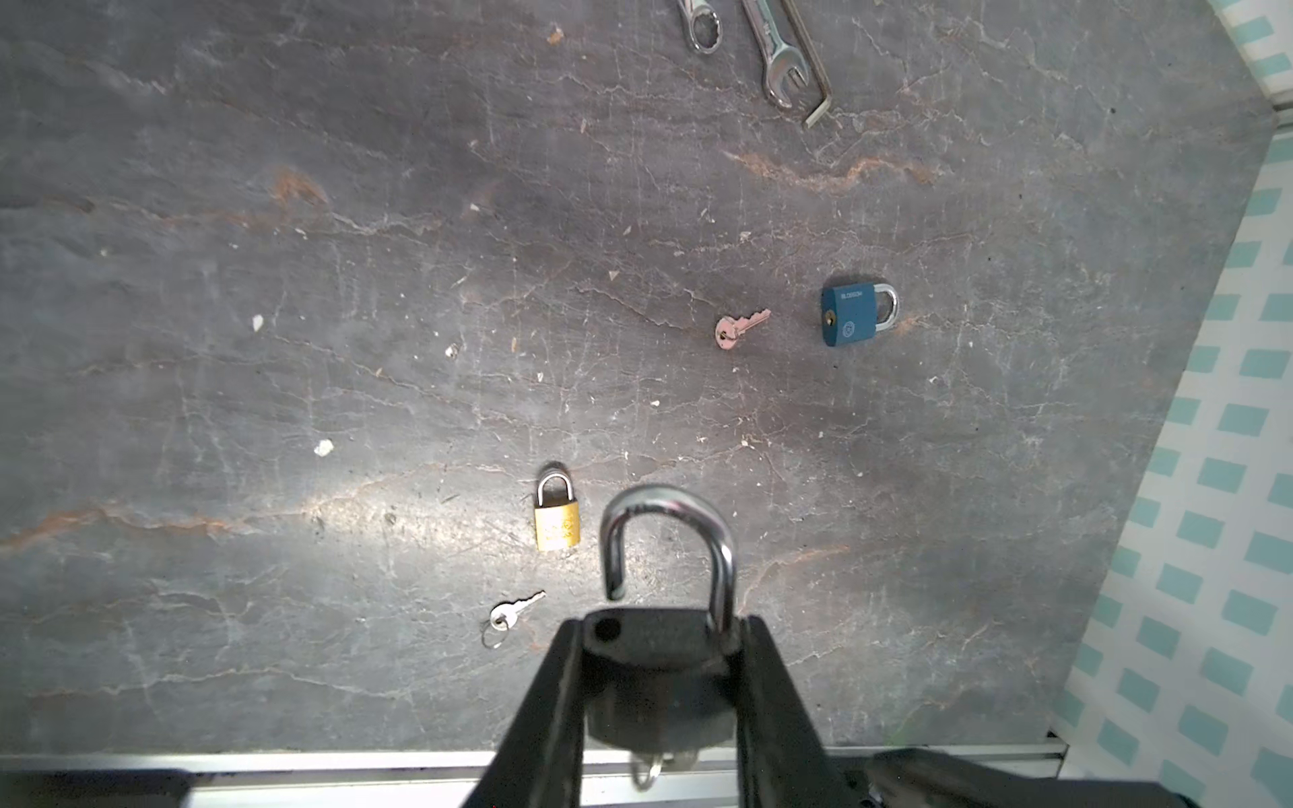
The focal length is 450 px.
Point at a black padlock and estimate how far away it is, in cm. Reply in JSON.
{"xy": [657, 654], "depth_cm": 8.5}
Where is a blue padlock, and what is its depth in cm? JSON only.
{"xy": [850, 310], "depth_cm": 30.3}
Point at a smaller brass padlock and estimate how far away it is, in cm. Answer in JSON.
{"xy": [554, 517], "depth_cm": 25.6}
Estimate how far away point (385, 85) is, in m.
0.206
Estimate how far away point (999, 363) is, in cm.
38.9
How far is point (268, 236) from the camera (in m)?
0.199
